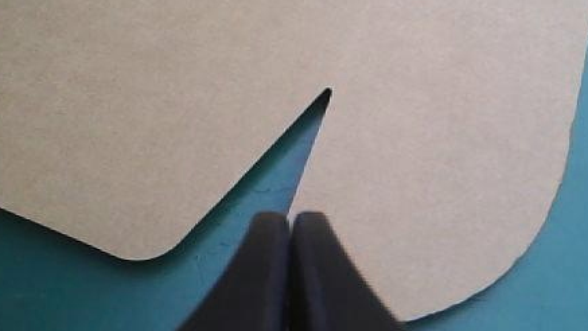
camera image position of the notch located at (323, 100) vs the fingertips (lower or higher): higher
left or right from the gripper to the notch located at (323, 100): right
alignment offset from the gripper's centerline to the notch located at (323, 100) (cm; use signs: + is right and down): (1.6, 3.3)
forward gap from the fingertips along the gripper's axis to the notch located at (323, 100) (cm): 16.0
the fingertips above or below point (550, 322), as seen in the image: above
